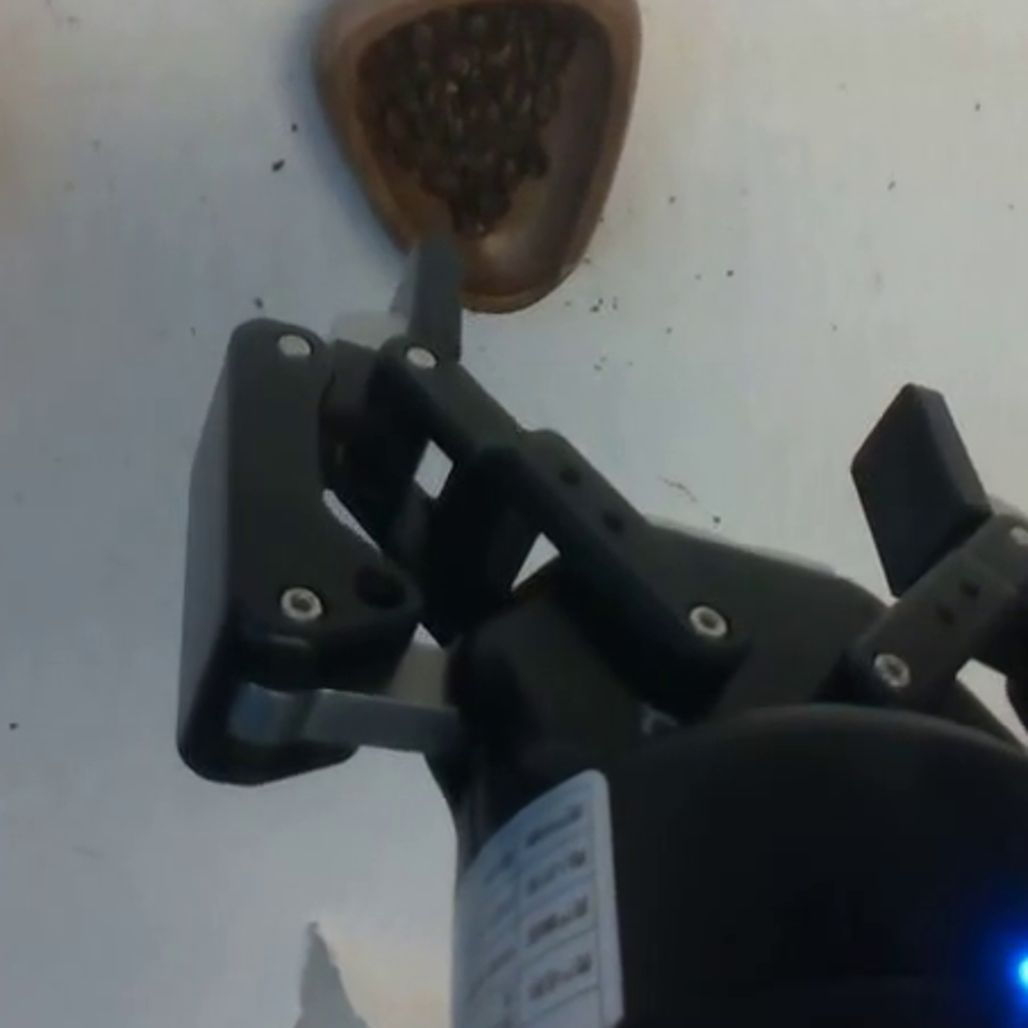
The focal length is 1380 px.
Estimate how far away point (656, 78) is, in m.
0.348
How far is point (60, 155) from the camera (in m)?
0.342
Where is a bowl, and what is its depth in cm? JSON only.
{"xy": [531, 251], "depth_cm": 36.2}
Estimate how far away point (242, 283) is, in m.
0.372
